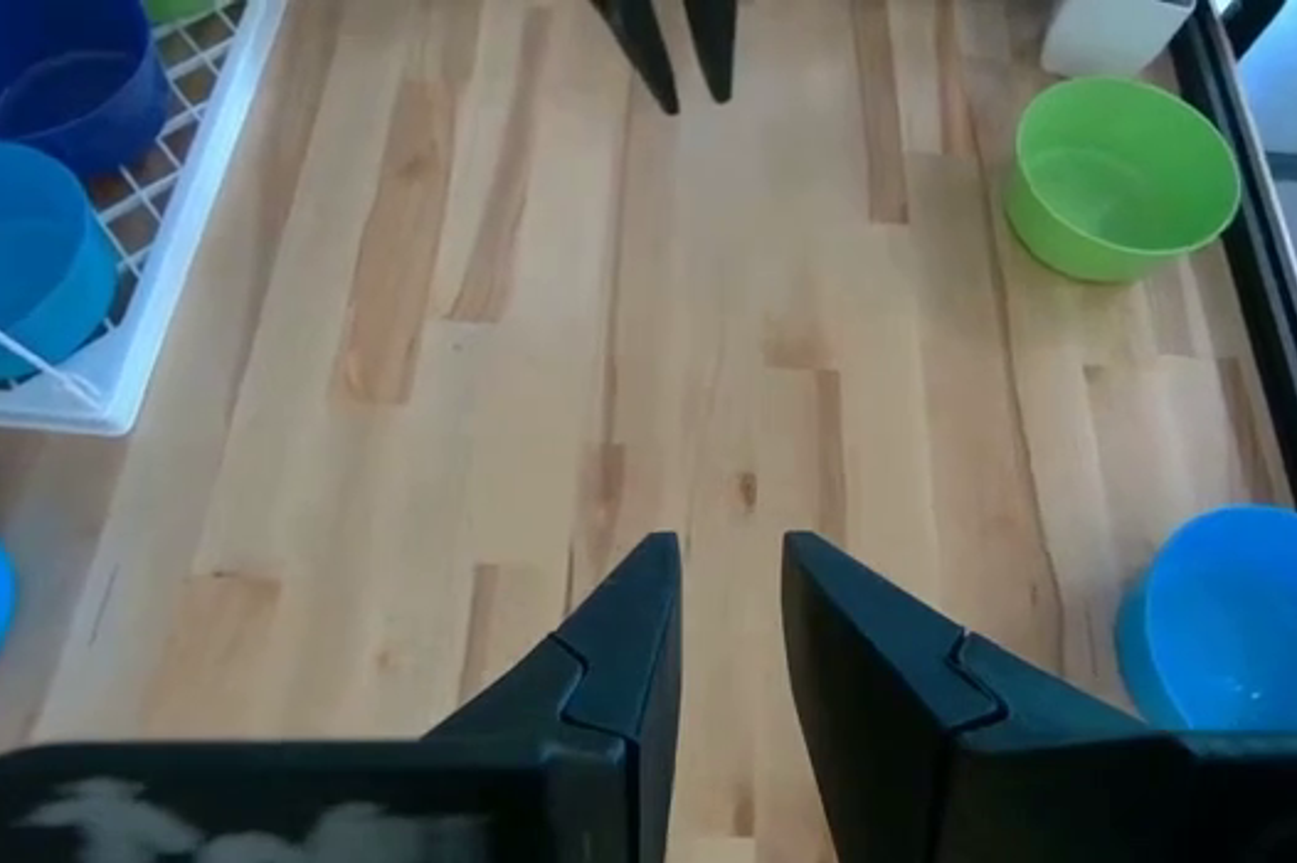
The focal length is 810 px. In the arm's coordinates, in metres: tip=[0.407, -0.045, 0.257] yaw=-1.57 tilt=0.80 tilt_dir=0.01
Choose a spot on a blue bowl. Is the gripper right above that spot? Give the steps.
Blue bowl: at (1271, 637)
Going straight down, the gripper lands at: (699, 743)
Gap right in the picture ≈ 0.266 m
Gap up in the picture ≈ 0.047 m
Picture right, in the arm's axes = (cos(yaw), sin(yaw)) = (cos(-1.57), sin(-1.57)) = (0.001, -1.000)
Picture up, in the arm's axes = (-sin(yaw), cos(yaw)) = (1.000, 0.001)
Move = gap right × picture right + gap up × picture up = 0.266 × (0.001, -1.000) + 0.047 × (1.000, 0.001) = (0.047, -0.266) m
New position = tip + move = (0.407, -0.045) + (0.047, -0.266) = (0.454, -0.311) m
Length of the move = √(0.047² + (-0.266)²) = 0.270 m
Lined up (within 0.02 m)? 0.270 ≥ 0.02, so no
